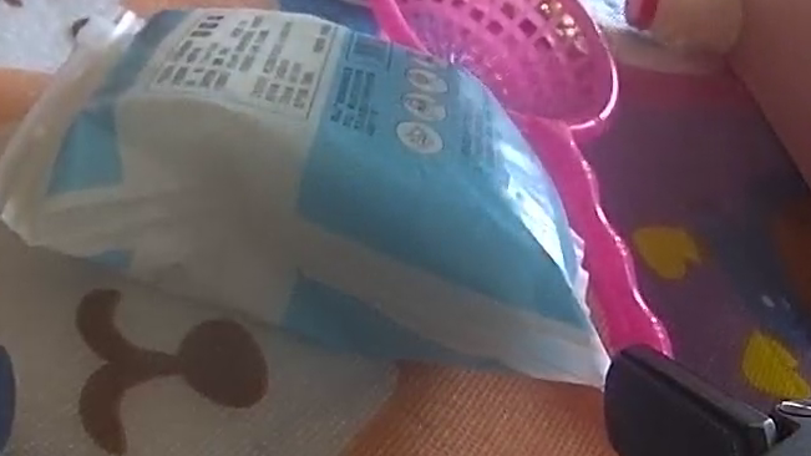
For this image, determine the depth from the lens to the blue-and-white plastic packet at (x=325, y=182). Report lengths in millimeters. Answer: The blue-and-white plastic packet at (x=325, y=182) sits about 162 millimeters away.
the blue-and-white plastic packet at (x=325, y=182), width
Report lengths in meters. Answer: Somewhere near 0.063 meters.
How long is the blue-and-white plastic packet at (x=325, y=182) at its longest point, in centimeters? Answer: Somewhere around 10.7 centimeters.
